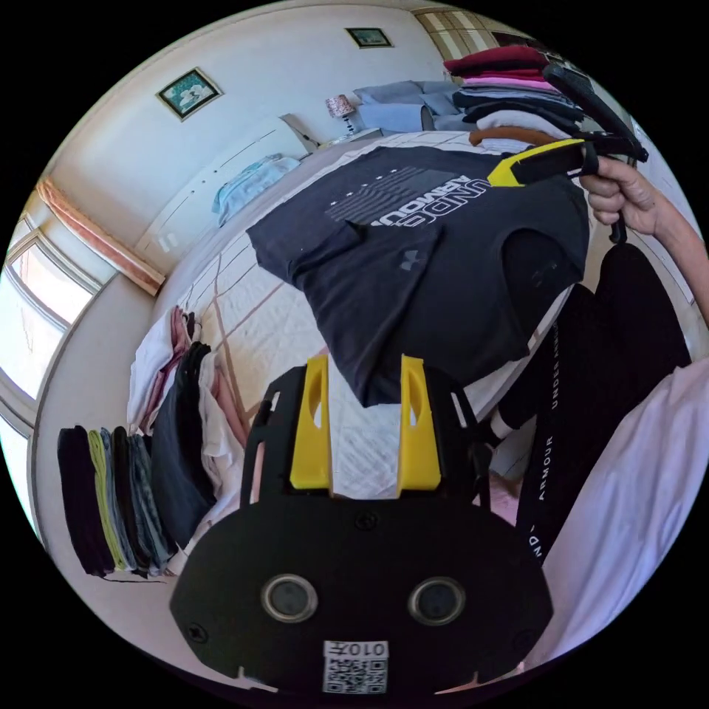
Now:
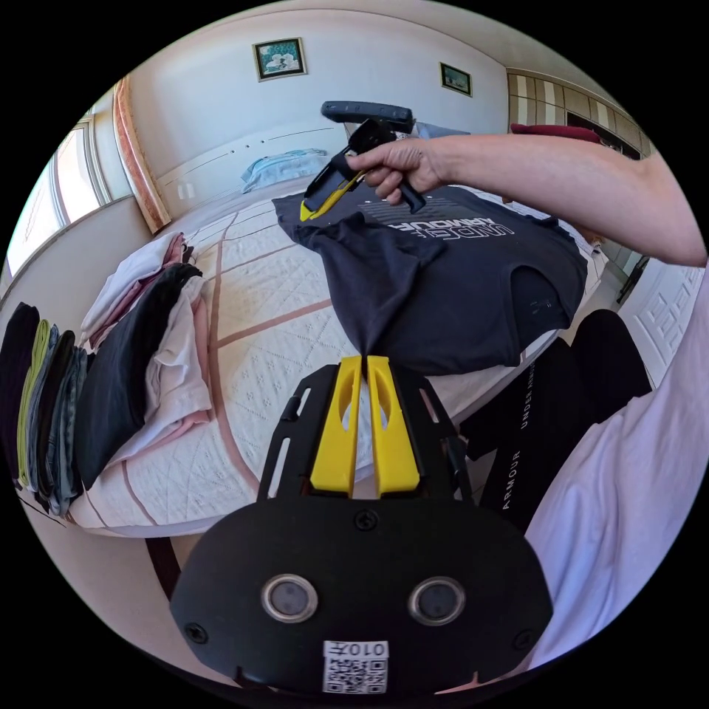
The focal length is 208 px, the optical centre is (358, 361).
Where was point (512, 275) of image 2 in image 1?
[503, 250]
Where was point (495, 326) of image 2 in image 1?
[491, 324]
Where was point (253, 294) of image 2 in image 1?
[259, 358]
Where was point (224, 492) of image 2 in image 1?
hidden
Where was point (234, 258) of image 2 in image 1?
[231, 316]
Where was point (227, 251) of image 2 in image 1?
[223, 309]
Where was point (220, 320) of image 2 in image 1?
[241, 392]
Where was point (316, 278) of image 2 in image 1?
[305, 327]
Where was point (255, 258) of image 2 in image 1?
[249, 313]
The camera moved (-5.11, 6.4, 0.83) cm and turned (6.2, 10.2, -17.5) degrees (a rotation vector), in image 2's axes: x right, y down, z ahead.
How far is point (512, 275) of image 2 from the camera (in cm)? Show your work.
In image 1: (503, 250)
Lens distortion: too large to triangulate
Depth ≈ 23.8 cm
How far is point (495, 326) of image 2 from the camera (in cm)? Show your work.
In image 1: (491, 324)
Lens distortion: too large to triangulate
Depth ≈ 21.1 cm
